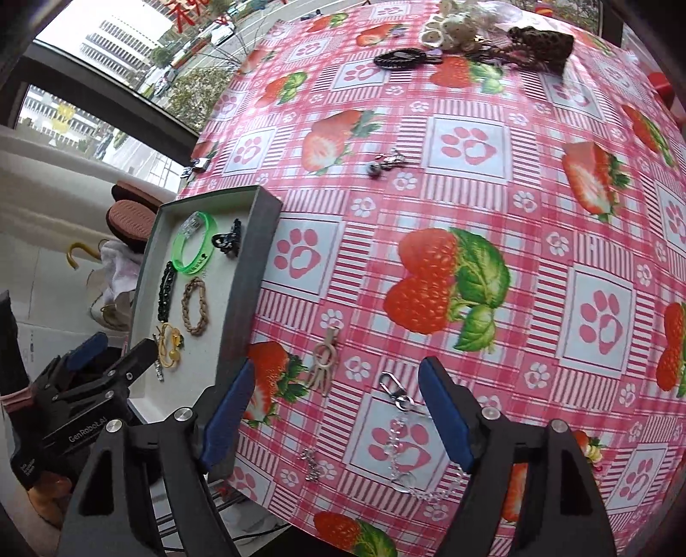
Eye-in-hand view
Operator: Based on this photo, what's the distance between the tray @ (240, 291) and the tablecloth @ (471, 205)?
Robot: 0.199 meters
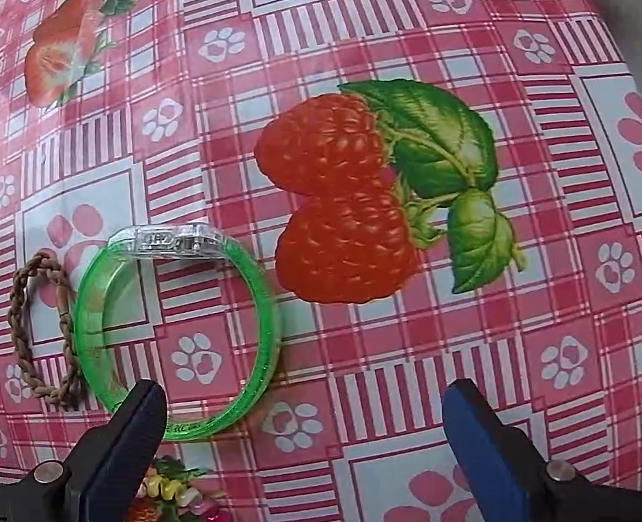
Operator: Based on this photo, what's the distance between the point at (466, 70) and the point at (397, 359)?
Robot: 0.112 meters
